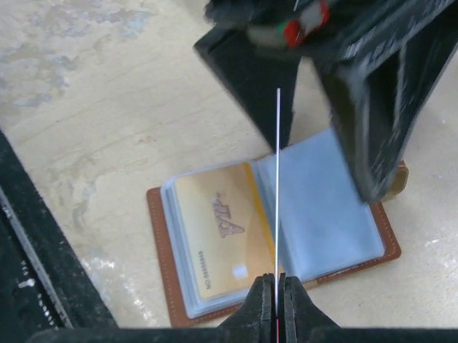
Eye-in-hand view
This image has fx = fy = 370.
the gold card at (228,233) physical width	5.4 cm
the card holder at (336,233) depth from viewpoint	23.9 cm
depth at the gold card at (228,233)	24.5 cm
